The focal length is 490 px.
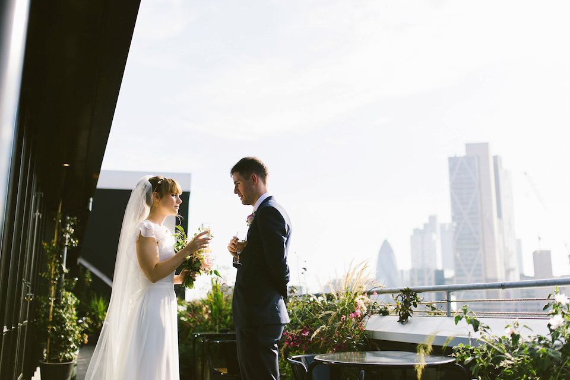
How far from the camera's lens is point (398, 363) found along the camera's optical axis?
2305 millimetres

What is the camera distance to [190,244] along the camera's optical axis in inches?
114

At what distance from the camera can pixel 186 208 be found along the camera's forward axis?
12656 mm

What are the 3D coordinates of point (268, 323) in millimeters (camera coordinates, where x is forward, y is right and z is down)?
(2539, -85, 696)

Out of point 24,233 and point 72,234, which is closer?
point 24,233

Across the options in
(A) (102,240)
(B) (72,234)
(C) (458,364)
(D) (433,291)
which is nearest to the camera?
(C) (458,364)

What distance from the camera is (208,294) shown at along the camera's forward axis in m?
5.87

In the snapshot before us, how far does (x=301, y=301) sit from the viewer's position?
5.00 meters

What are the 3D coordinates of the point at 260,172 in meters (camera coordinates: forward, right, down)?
(2.90, -0.14, -0.10)

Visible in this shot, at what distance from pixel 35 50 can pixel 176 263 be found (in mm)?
1594

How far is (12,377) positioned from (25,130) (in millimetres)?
2165

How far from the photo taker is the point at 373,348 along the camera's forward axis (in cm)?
414

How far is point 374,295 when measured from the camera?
15.7 feet

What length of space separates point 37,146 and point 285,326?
307cm

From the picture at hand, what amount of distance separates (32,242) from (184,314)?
6.50 ft

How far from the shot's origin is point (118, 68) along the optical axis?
319cm

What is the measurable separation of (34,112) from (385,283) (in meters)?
3.62

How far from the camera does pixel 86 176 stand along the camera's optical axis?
626cm

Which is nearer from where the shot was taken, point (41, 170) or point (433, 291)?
point (433, 291)

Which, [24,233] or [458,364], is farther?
[24,233]

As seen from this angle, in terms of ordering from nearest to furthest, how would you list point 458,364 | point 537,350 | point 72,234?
point 537,350, point 458,364, point 72,234

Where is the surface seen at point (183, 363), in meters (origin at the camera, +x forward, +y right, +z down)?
(5.73, -1.20, 2.05)

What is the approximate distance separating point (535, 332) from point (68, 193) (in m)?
6.70
